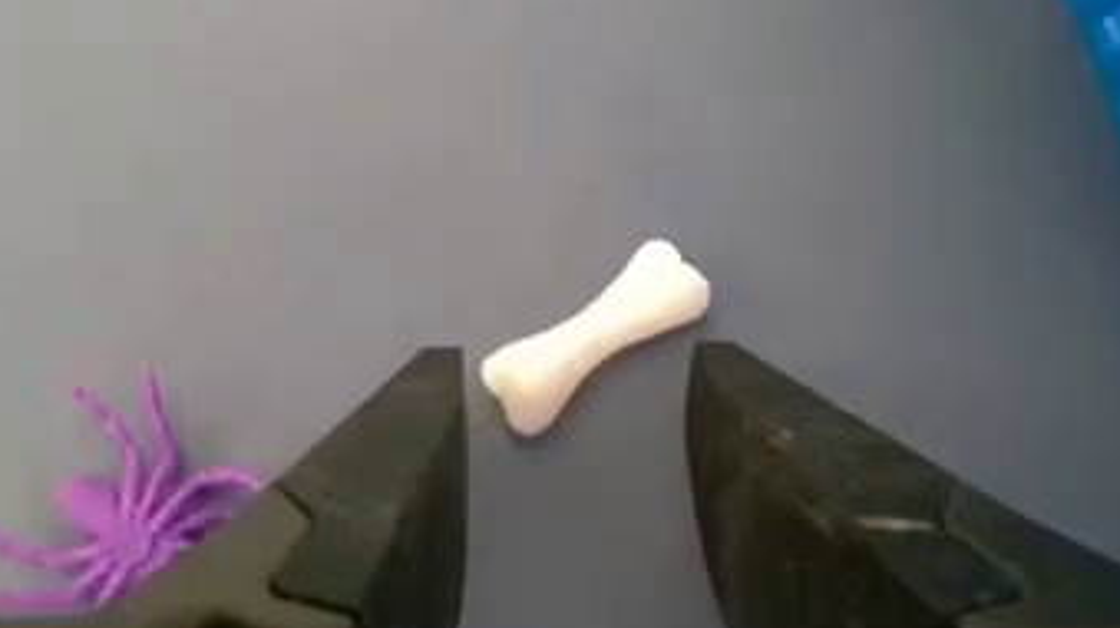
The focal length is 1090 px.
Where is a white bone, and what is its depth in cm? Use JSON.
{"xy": [593, 338], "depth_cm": 11.4}
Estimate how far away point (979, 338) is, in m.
0.11
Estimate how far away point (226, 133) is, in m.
0.13
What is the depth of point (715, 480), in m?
0.10
